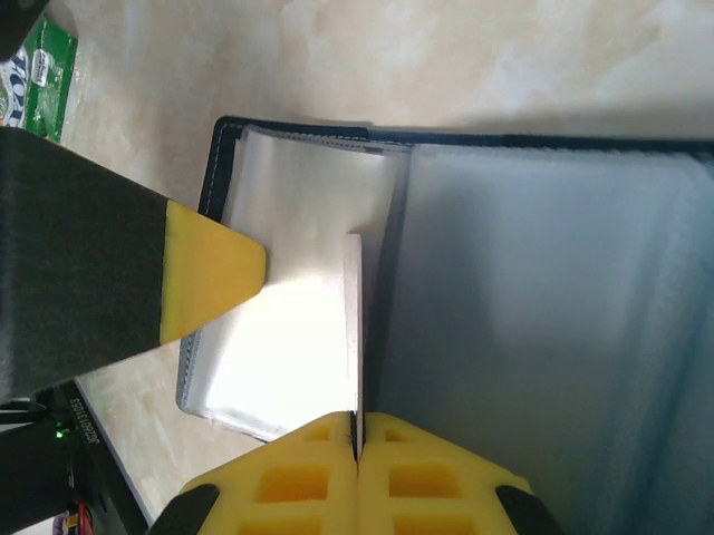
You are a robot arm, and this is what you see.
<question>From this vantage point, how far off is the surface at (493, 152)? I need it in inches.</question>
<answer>I'd say 4 in.</answer>
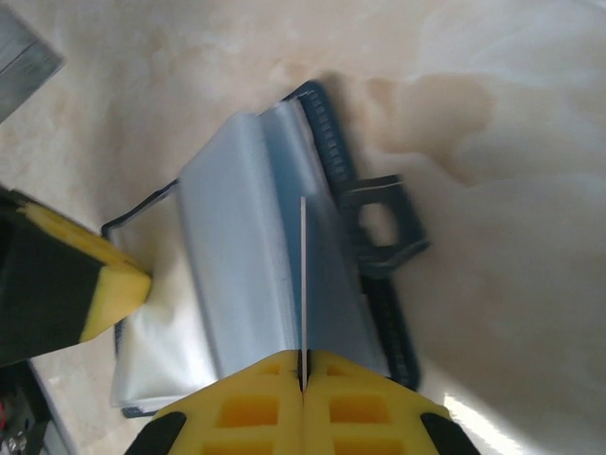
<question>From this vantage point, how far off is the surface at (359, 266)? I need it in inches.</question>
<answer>I'd say 5 in.</answer>
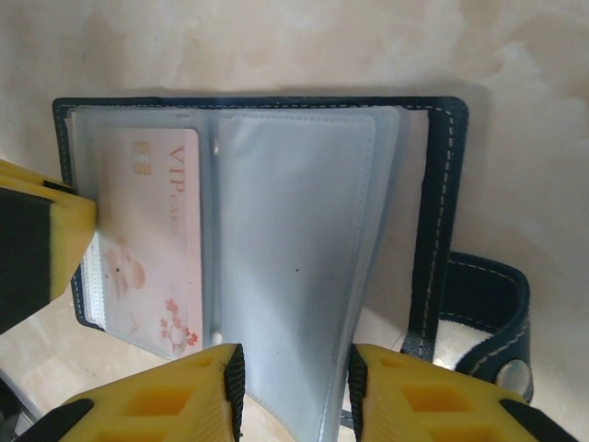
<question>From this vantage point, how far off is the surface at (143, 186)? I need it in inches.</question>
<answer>I'd say 5 in.</answer>
